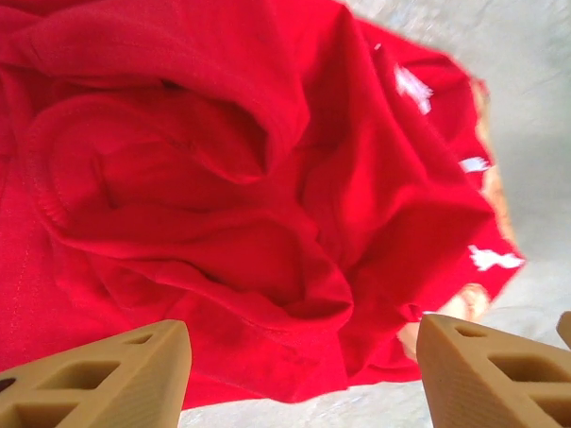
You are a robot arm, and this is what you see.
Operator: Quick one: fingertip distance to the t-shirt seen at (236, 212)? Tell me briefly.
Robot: The Euclidean distance from the gripper fingertips to the t-shirt seen at (236, 212) is 0.081 m.
